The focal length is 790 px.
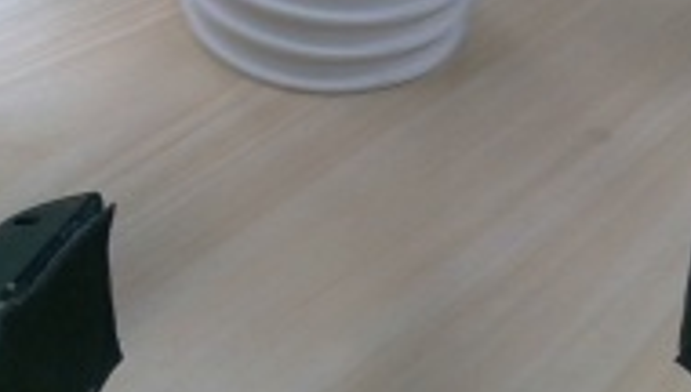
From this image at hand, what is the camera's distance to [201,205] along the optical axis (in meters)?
0.19

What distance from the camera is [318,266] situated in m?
0.18

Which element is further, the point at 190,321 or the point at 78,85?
the point at 78,85

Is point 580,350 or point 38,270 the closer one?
point 38,270

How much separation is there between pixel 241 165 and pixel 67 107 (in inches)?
1.94

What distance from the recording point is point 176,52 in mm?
223

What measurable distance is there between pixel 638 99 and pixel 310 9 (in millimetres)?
102

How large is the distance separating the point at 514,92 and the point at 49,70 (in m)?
0.13

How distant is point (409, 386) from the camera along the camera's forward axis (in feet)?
0.53

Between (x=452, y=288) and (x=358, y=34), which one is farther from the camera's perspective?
(x=358, y=34)

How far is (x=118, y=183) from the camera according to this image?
189 mm

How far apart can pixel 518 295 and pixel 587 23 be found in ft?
0.38

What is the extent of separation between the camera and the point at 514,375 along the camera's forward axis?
0.17 metres

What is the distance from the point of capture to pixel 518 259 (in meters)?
0.19

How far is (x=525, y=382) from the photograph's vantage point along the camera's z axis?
16.7 cm

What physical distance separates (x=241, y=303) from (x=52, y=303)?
0.10 meters

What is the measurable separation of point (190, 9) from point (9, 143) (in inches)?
2.54

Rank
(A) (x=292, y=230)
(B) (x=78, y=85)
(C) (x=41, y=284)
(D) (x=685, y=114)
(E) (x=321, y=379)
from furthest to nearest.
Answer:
(D) (x=685, y=114), (B) (x=78, y=85), (A) (x=292, y=230), (E) (x=321, y=379), (C) (x=41, y=284)

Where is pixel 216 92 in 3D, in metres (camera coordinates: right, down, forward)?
(-0.035, -0.028, 0.214)

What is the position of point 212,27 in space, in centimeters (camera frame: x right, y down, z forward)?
(-3.7, -4.7, 21.7)

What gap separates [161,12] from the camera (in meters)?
0.23

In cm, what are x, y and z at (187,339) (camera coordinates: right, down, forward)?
(-3.3, 3.0, 16.4)

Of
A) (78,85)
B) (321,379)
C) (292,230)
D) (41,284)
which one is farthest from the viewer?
(78,85)
